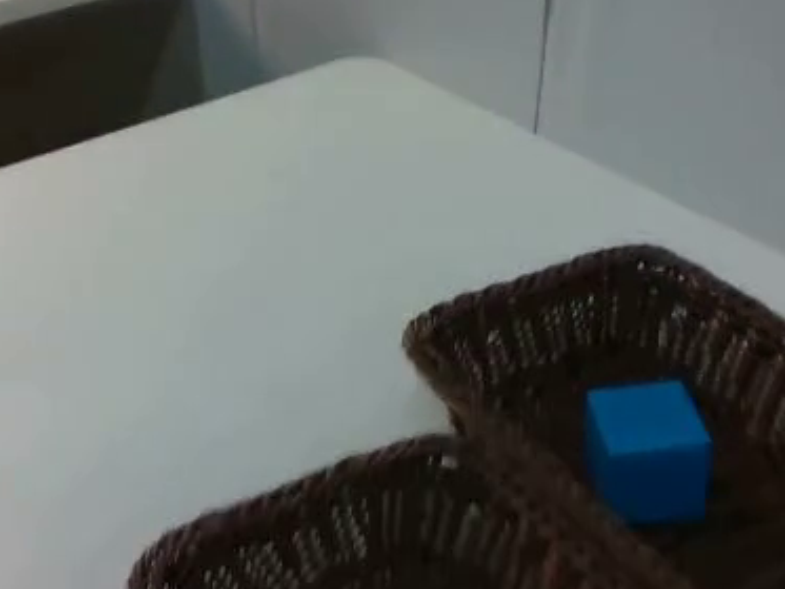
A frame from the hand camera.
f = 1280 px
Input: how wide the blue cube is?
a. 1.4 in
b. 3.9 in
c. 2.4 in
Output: c
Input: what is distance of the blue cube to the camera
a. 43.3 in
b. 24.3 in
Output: b
